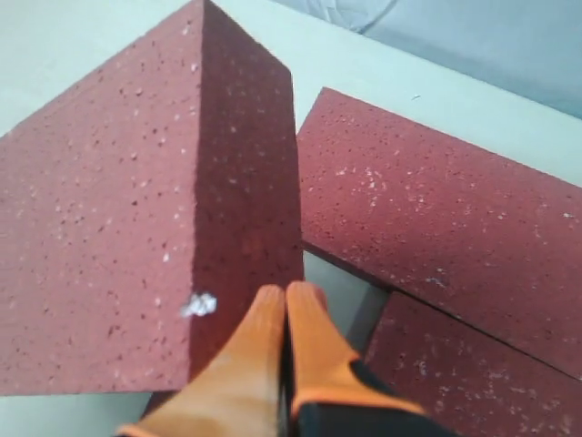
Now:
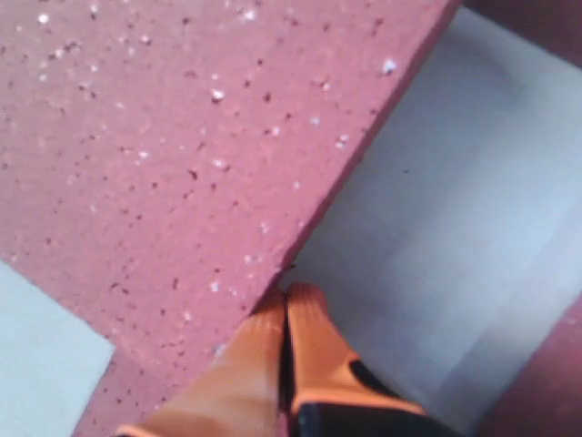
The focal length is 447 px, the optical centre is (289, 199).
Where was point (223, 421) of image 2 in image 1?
on the gripper
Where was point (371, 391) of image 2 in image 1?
on the gripper
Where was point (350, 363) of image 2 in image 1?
on the gripper
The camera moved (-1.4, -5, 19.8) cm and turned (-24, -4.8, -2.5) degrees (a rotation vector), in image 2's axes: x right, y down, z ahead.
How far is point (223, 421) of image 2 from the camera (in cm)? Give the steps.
Same point in image 1: it moves with the camera, so can't triangulate
Depth ≈ 6.1 cm
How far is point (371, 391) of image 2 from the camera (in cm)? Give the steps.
Same point in image 1: it moves with the camera, so can't triangulate
Depth ≈ 7.1 cm
